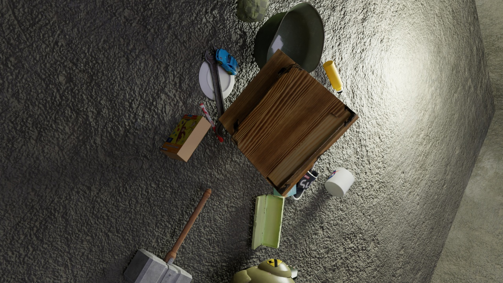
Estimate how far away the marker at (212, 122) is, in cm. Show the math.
Edge pixels: (200, 103), (222, 142)
Actual size across the line of sight ≈ 13.5 cm
Apparent size = √((222 − 200)² + (142 − 103)²) = 45 px
Focal length ≈ 360 px
Depth = focal length × actual size ÷ apparent size = 360 × 13.5 ÷ 45 = 108.0 cm
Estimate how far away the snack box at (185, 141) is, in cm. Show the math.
Edge pixels: (200, 115), (171, 158)
Actual size across the line of sight ≈ 14.3 cm
Apparent size = √((200 − 171)² + (158 − 115)²) = 52 px
Depth = focal length × actual size ÷ apparent size = 360 × 14.3 ÷ 52 = 99.0 cm
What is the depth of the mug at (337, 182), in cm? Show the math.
Edge pixels: (348, 170), (330, 194)
Actual size across the line of sight ≈ 12.7 cm
Apparent size = √((348 − 330)² + (194 − 170)²) = 30 px
Depth = focal length × actual size ÷ apparent size = 360 × 12.7 ÷ 30 = 152.4 cm
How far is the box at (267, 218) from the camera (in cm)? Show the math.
Edge pixels: (270, 194), (265, 246)
Actual size across the line of sight ≈ 18.2 cm
Apparent size = √((270 − 265)² + (246 − 194)²) = 52 px
Depth = focal length × actual size ÷ apparent size = 360 × 18.2 ÷ 52 = 126.0 cm
